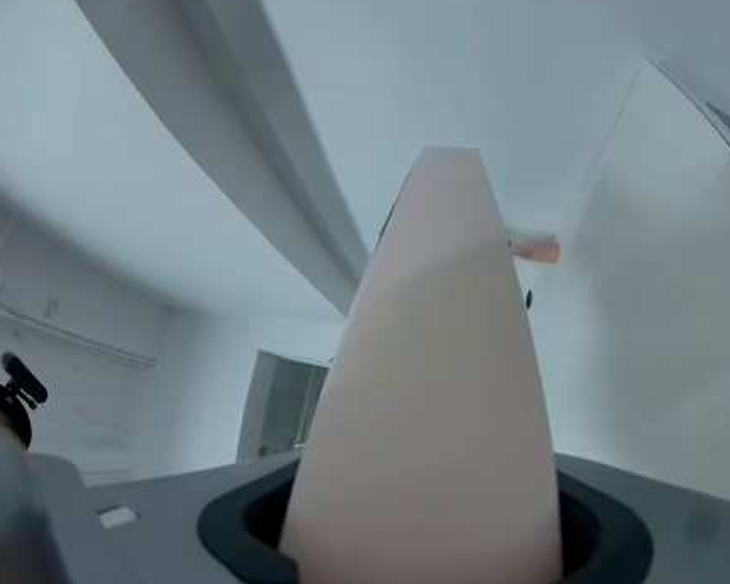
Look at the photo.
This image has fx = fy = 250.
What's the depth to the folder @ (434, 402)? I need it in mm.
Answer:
74 millimetres.
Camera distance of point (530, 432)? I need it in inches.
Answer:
2.3 inches.
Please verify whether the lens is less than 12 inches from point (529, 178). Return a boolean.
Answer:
False
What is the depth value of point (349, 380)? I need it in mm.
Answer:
86 millimetres.
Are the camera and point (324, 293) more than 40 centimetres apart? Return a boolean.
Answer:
True
